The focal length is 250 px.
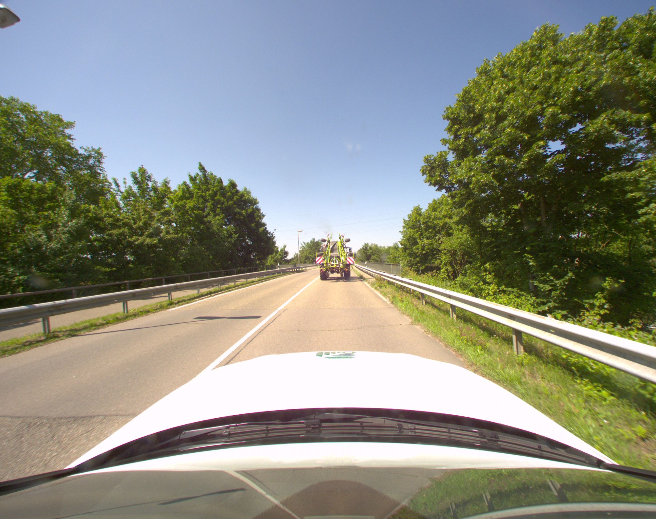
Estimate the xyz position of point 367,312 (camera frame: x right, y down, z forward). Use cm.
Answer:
(98, 150, 683)

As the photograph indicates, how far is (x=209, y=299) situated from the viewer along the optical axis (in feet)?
31.6

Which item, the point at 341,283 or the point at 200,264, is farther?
the point at 200,264

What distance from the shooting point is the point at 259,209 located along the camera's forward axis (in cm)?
3209

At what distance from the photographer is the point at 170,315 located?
690 cm

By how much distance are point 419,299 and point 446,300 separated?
2.22 m

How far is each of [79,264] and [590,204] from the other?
18.8 m

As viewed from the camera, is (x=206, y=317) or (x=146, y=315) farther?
(x=146, y=315)

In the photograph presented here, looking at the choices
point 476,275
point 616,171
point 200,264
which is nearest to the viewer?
point 616,171

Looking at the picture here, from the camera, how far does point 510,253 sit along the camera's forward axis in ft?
30.5

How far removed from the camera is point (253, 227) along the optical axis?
2870 centimetres

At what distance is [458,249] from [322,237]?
868 cm

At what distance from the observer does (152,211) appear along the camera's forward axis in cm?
1656

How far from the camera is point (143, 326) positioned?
582cm

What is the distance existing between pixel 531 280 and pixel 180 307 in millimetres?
11900

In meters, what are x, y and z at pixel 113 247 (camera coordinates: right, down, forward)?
(-13.97, -0.66, 15.64)

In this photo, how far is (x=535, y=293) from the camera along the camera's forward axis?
8577 millimetres

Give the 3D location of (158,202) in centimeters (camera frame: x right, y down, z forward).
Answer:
(-1292, -407, 1824)

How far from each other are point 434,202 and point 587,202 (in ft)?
40.3

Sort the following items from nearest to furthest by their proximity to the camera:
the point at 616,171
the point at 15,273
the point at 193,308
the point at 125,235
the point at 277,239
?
the point at 616,171, the point at 193,308, the point at 15,273, the point at 125,235, the point at 277,239

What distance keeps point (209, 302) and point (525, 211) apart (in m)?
12.5

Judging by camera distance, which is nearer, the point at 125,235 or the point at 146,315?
the point at 146,315

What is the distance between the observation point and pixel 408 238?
17.9 meters
